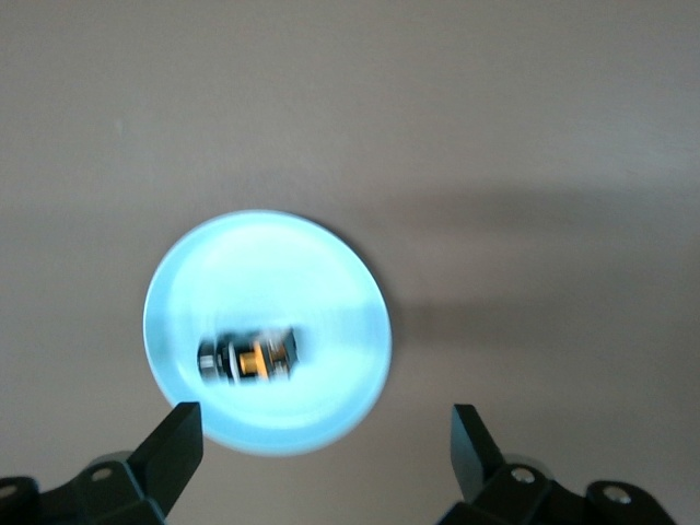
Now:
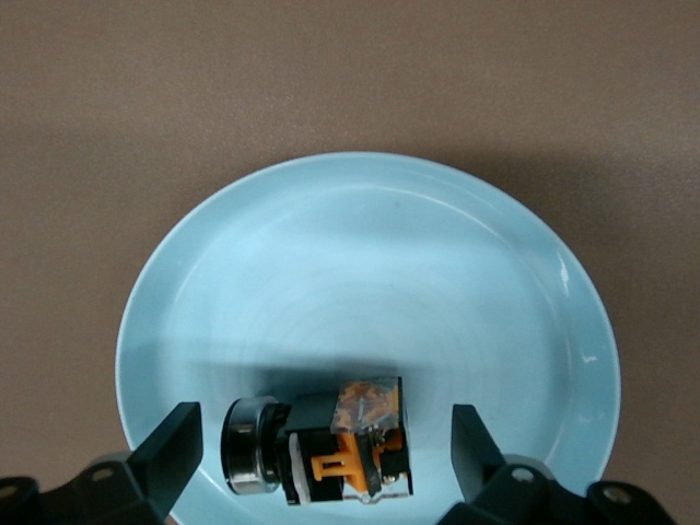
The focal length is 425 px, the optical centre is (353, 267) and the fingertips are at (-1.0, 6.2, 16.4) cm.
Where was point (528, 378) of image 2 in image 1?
[355, 326]
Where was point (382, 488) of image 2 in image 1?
[274, 376]
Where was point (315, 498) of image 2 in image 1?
[242, 382]
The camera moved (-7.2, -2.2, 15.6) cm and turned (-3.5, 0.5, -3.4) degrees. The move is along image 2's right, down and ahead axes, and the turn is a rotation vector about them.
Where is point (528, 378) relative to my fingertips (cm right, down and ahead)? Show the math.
Match in image 1: (355, 326)
Lens distortion: small
Corrected for the turn = (355, 326) rotated by (3.5, -0.5, 3.4) degrees = (349, 300)
Shift in x = 349 - 528 = -179 px
Pixels from centre = 349 - 353 = -4 px
Depth = (focal length × move right - pixels from centre × move ahead) / shift = (425 × (-7.2) - (-4) × 15.6) / (-179) = (-3060 - (-62.4)) / (-179) = -2997.6 / (-179) = 16.7 cm
Right of the camera = (x - centre x) × depth / focal length = (528 - 353) × 16.7 / 425 = 6.9 cm
Down from the camera = (y - centre y) × depth / focal length = (378 - 267) × 16.7 / 425 = 4.4 cm
From the fingertips = (right, down, depth) - fingertips = (6.9, 4.4, 16.7) - (-1.0, 6.2, 16.4) = (7.9, -1.8, 0.3) cm
Between the fingers? no
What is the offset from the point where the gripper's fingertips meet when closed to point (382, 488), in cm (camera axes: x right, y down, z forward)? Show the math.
Match in image 1: (274, 376)
Lens distortion: small
Corrected for the turn = (274, 376) rotated by (3.5, -0.5, 3.4) degrees = (266, 344)
Shift in y = 344 - 488 = -144 px
Pixels from centre = 344 - 267 = 77 px
Depth = (focal length × move down - pixels from centre × move ahead) / shift = (425 × (-2.2) - 77 × 15.6) / (-144) = (-935 - 1201.2) / (-144) = -2136.2 / (-144) = 14.8 cm
Right of the camera = (x - centre x) × depth / focal length = (382 - 353) × 14.8 / 425 = 1.0 cm
Down from the camera = (y - centre y) × depth / focal length = (488 - 267) × 14.8 / 425 = 7.7 cm
From the fingertips = (right, down, depth) - fingertips = (1.0, 7.7, 14.8) - (-1.0, 6.2, 16.4) = (2.0, 1.5, -1.6) cm
Between the fingers? maybe
